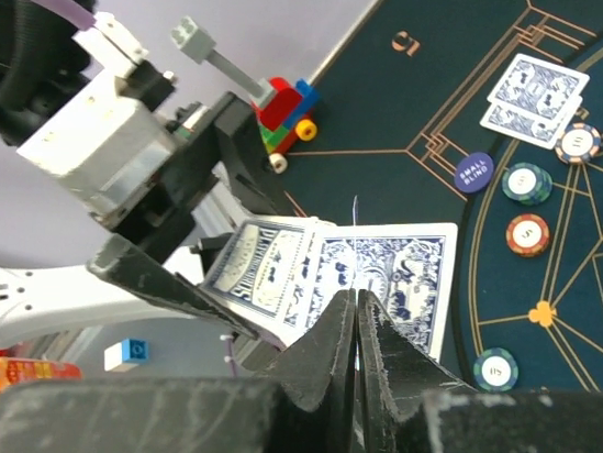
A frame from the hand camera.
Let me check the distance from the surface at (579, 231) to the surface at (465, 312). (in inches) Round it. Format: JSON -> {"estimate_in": 5}
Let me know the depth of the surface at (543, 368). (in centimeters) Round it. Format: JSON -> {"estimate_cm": 41}
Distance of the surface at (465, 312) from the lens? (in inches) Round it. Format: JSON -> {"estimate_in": 19}
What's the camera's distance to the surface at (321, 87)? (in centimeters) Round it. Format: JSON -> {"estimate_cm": 71}
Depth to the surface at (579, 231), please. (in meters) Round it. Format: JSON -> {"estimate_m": 0.42}
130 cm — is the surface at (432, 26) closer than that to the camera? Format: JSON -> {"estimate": true}
